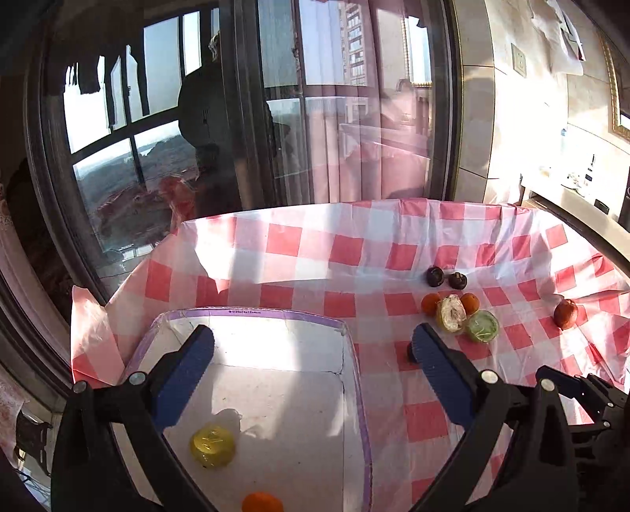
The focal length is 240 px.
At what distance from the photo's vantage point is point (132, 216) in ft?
4.211

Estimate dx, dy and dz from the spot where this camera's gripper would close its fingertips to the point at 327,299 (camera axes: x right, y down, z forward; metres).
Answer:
(0.023, 0.036, 0.297)

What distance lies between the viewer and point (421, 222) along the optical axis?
401 millimetres

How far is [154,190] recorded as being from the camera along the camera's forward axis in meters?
1.453

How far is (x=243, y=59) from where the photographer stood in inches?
11.26

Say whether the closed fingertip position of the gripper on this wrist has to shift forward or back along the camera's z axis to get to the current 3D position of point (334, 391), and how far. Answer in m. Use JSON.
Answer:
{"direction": "forward", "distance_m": 0.157}

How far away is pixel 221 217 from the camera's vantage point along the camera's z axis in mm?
378

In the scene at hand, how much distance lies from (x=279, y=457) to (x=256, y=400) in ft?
0.288

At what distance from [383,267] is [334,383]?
9.21 inches

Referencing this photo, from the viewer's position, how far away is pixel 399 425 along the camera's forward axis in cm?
23.8

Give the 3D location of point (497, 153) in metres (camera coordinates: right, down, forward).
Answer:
(0.453, -0.263, 0.431)

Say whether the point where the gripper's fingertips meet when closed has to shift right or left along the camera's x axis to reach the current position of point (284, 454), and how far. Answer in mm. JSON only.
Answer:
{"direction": "left", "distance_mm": 35}

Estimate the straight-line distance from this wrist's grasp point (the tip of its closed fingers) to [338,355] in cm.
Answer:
17.7

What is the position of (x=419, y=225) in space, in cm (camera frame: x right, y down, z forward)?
(18.9, -6.0, 40.4)

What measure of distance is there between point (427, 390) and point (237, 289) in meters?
0.337

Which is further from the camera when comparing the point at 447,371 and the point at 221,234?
the point at 221,234

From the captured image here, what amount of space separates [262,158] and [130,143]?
6.439ft

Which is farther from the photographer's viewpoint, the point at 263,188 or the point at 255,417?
the point at 263,188

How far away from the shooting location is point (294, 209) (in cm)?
38.2

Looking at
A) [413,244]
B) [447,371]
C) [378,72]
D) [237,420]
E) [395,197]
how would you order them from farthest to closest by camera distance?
[395,197] > [378,72] > [413,244] > [237,420] > [447,371]

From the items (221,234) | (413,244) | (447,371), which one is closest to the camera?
(447,371)

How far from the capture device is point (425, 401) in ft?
0.849

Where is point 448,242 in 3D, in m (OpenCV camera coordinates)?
(0.263, -0.032, 0.424)

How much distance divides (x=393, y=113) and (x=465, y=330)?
21.98 inches

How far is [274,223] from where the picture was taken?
39.0 centimetres

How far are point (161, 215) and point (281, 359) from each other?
1.523 meters

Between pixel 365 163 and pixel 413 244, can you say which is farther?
pixel 365 163
